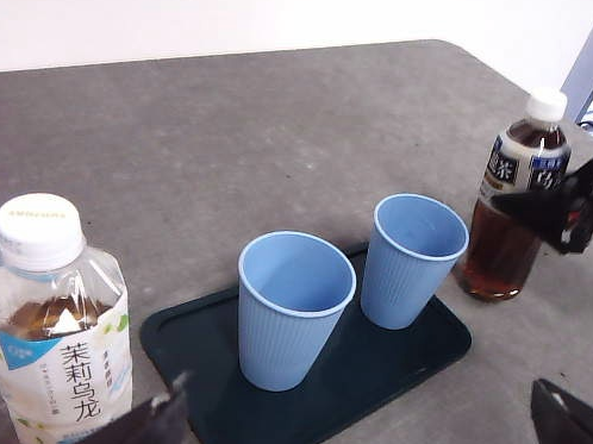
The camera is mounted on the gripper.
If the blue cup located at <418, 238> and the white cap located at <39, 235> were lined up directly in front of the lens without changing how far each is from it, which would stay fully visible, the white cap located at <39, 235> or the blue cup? The white cap.
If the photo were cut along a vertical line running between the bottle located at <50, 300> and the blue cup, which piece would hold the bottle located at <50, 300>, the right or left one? Left.
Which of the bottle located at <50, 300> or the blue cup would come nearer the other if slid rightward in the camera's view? The bottle.
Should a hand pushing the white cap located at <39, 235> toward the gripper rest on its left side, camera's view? Yes.
